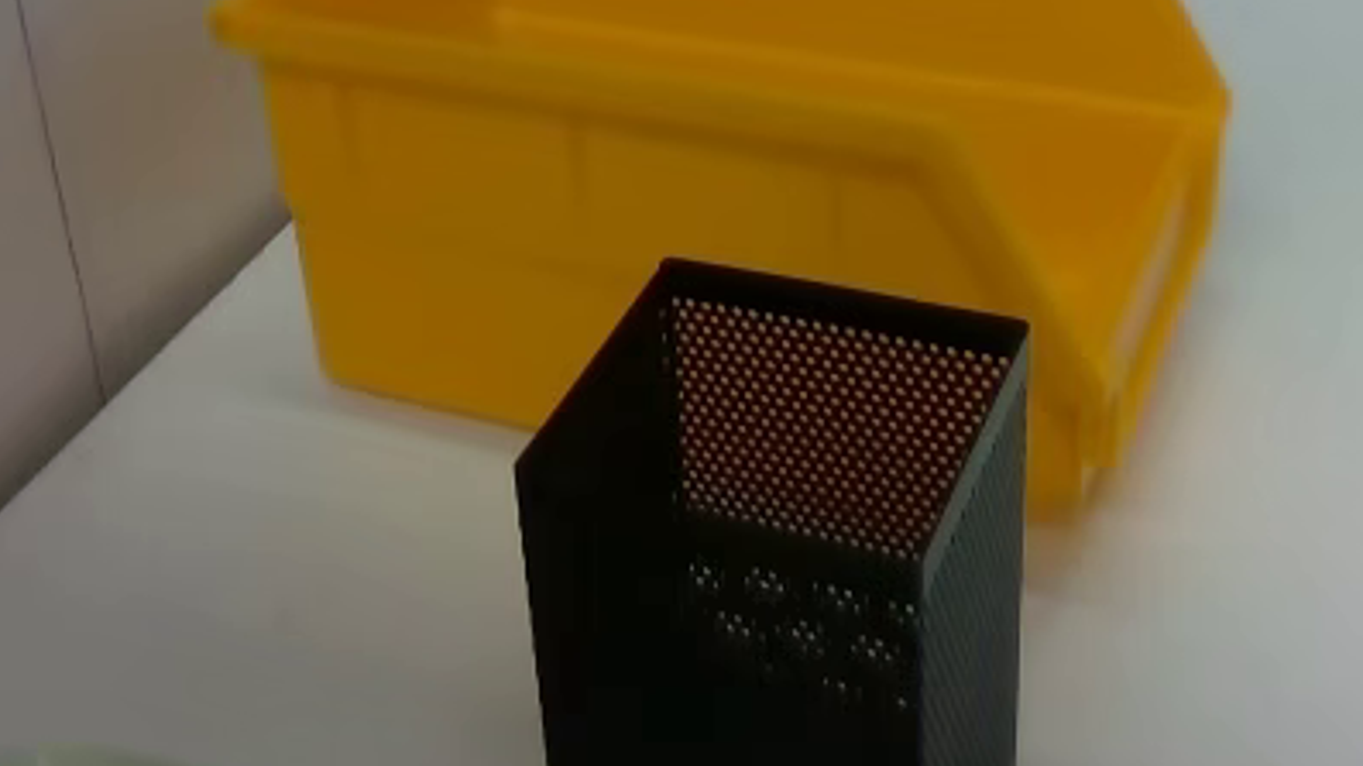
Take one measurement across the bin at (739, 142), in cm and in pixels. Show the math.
True size ≈ 25.6 cm
Edge pixels: (216, 40), (1209, 225)
Size in pixels = √((1209 − 216)² + (225 − 40)²) = 1010 px
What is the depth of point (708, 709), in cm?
36.1
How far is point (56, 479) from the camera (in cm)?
54.5
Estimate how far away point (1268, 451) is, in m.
0.516
